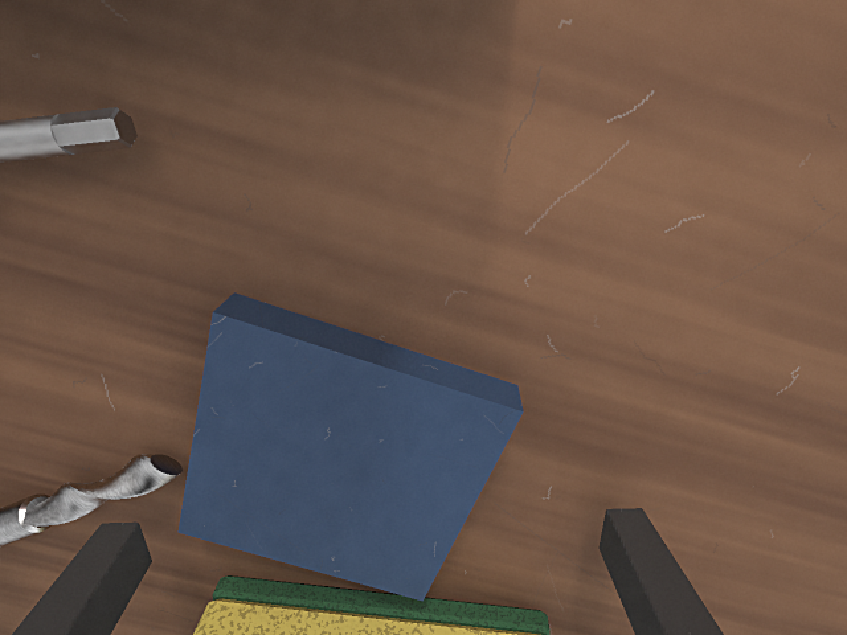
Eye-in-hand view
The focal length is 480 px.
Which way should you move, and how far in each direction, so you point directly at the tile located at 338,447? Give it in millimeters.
7 mm left / 22 mm up.
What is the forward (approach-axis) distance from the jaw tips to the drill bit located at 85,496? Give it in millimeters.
10 mm.
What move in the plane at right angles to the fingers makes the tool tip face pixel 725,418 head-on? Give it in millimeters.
74 mm right / 26 mm up.
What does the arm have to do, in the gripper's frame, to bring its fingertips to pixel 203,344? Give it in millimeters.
36 mm left / 40 mm up / 15 mm forward.
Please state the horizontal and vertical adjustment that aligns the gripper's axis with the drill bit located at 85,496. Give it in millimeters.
68 mm left / 3 mm up.
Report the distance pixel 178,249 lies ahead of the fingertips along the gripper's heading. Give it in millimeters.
14 mm.
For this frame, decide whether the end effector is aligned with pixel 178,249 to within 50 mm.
No.
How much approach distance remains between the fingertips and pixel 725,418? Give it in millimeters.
6 mm.
